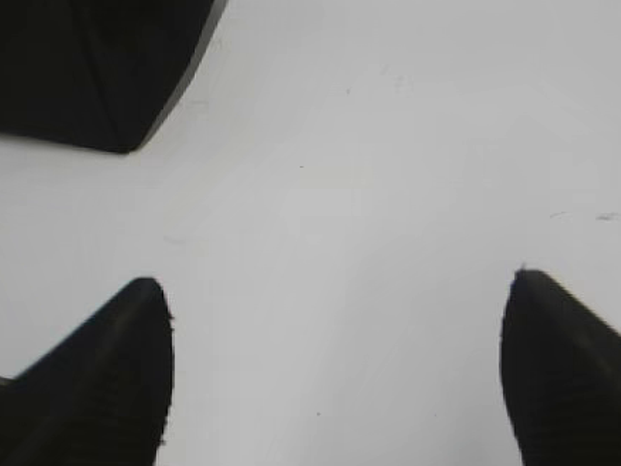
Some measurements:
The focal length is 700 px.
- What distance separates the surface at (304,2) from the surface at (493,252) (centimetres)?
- About 22.0 centimetres
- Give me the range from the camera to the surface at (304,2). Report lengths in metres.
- About 0.468 metres
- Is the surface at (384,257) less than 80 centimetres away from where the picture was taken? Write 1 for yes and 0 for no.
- 1
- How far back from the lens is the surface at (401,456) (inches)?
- About 12.6 inches
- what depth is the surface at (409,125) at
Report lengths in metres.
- About 0.413 metres
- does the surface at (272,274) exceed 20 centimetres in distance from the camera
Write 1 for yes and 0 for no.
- 1
